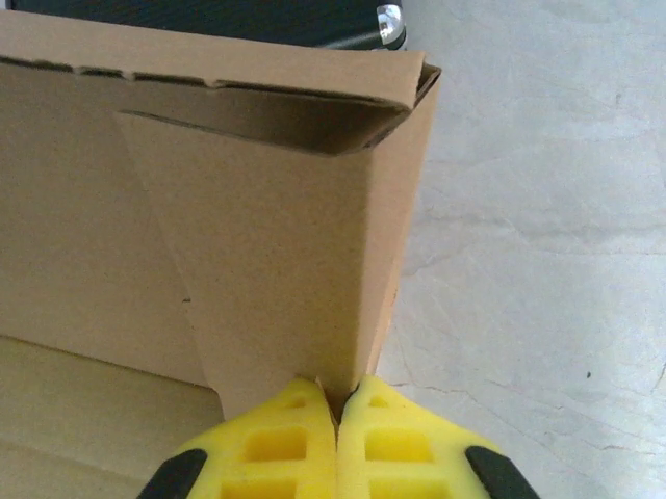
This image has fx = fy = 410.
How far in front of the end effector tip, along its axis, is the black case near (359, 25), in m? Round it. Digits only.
0.21
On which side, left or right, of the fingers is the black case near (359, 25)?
right
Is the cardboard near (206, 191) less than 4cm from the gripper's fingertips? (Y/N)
N
